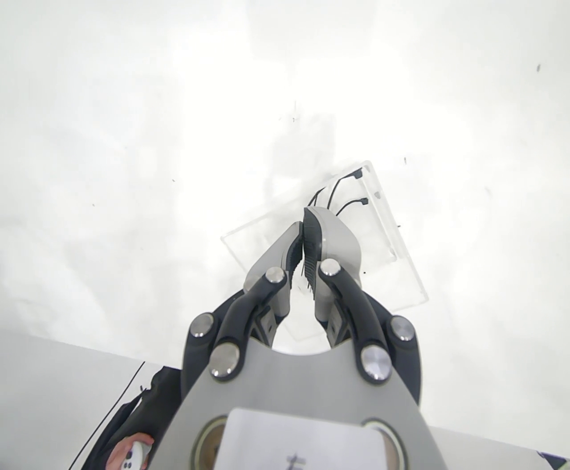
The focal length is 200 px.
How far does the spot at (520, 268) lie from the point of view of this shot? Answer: Relative to the camera, the spot at (520, 268) sits at a depth of 5.9 inches.
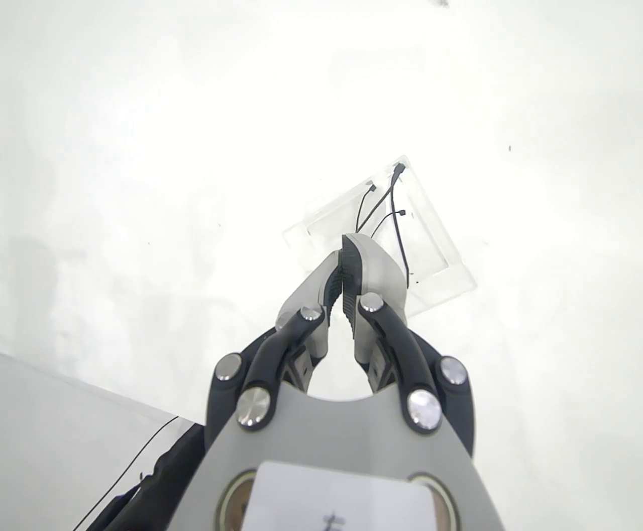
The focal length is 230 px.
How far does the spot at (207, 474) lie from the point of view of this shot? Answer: Relative to the camera, the spot at (207, 474) sits at a depth of 1.9 inches.
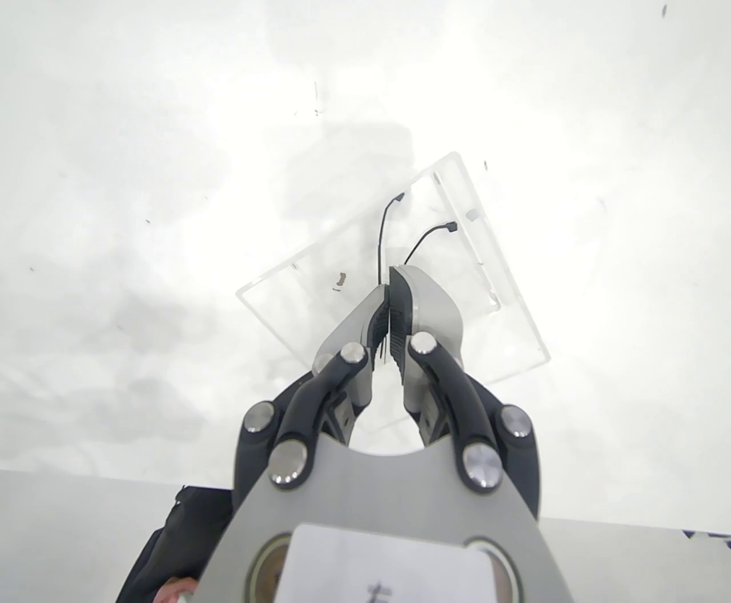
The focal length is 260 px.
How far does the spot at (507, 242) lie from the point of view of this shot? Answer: Relative to the camera, the spot at (507, 242) sits at a depth of 5.1 inches.
